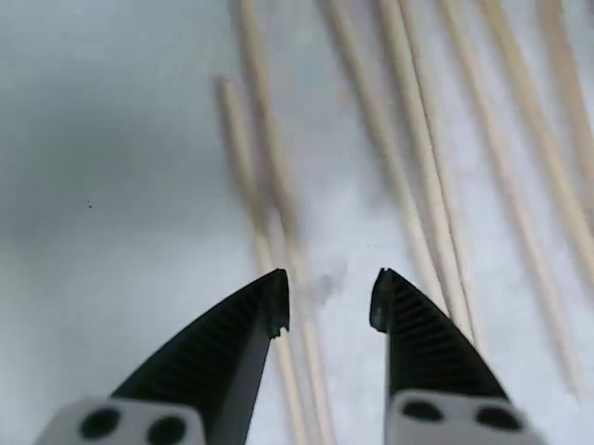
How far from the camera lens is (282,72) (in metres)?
0.160

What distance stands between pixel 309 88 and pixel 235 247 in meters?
0.071

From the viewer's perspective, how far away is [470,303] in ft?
0.617

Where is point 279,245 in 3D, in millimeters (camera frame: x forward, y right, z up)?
(176, -11, -9)

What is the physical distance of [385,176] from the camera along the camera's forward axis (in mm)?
172

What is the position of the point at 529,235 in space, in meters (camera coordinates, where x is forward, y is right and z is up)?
(0.183, 0.097, -0.005)

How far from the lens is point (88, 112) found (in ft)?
0.516

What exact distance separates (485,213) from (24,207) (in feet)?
0.615

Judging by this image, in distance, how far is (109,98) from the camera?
0.515 feet

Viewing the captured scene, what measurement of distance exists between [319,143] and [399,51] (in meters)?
0.046

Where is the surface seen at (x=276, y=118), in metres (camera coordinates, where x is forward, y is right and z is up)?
(0.164, -0.012, 0.041)

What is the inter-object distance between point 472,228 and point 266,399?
0.392 ft

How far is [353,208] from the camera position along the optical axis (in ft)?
0.572

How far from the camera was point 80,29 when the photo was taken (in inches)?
5.93

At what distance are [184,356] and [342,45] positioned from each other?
0.405ft

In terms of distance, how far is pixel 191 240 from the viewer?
17.2 centimetres

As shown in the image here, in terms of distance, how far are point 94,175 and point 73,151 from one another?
11 millimetres

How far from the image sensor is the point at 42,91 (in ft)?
0.506
